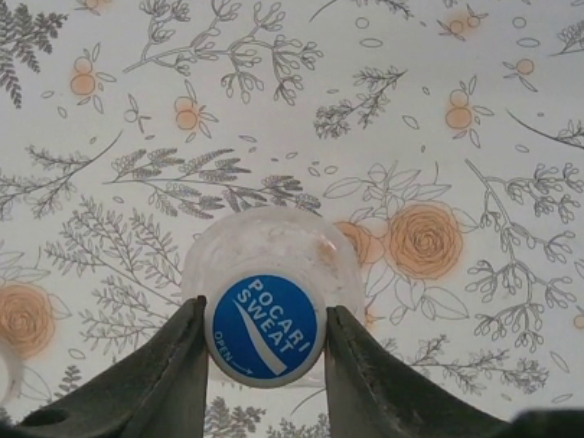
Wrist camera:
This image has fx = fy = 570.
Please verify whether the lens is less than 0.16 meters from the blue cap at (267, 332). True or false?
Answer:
true
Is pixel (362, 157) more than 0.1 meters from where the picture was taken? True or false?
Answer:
true
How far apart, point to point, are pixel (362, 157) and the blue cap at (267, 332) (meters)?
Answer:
0.180 meters
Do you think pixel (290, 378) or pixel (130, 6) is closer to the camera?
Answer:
pixel (290, 378)
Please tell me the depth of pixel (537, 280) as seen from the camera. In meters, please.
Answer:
0.290 meters
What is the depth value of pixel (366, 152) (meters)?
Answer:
0.293 meters
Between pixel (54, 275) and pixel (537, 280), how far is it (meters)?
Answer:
0.250 meters
